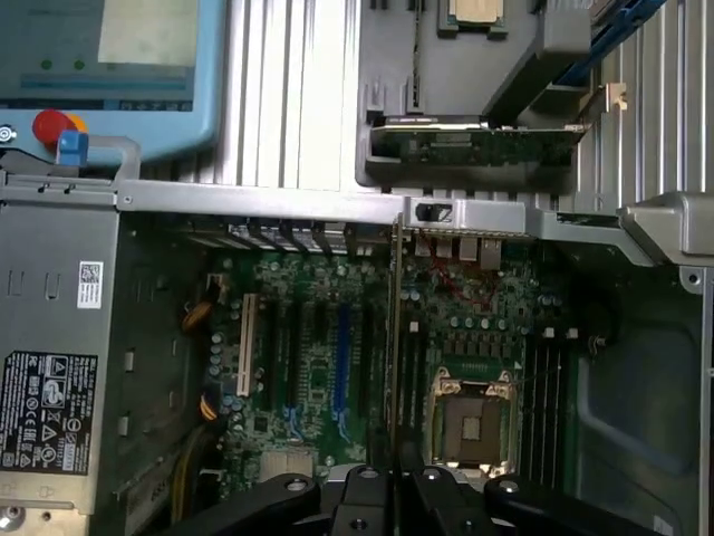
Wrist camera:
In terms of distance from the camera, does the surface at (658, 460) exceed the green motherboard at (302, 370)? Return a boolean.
False
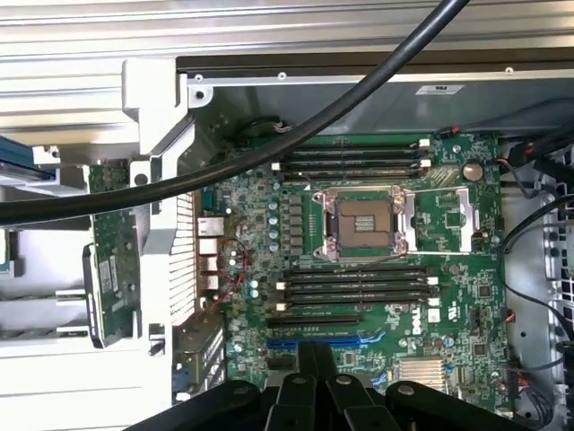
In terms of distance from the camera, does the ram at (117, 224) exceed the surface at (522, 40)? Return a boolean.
False
